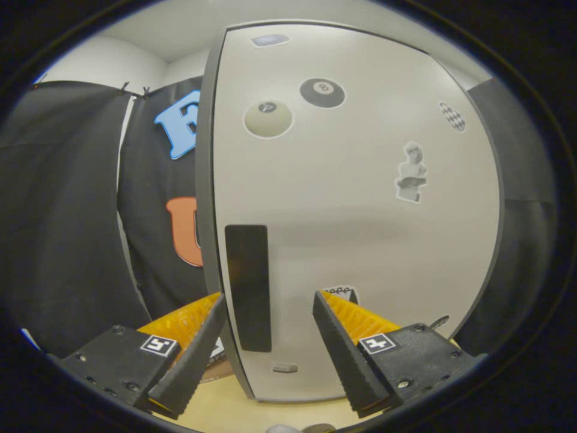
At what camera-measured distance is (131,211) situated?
27.22 inches

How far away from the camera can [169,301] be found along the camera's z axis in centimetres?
71.2

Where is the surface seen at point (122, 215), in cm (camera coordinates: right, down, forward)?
(-78.1, -1.5, 69.0)

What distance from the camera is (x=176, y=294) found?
709 millimetres

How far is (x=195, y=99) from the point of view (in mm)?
682

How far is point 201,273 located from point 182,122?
76.1 centimetres

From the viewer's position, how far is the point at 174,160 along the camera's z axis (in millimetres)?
699

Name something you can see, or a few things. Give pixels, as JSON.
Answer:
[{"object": "white wall", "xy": [109, 60]}, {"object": "shoe cabinet door", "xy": [355, 228]}, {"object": "light wooden floor", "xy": [229, 409]}]

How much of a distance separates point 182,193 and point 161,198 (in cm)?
10.5

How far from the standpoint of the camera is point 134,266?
70.0 cm

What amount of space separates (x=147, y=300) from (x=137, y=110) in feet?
3.82

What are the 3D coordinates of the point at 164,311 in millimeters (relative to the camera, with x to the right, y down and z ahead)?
(-597, 540, 717)

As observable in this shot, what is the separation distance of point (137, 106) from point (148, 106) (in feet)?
0.28

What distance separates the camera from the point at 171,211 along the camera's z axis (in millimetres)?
695

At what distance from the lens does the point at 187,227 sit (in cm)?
69.8
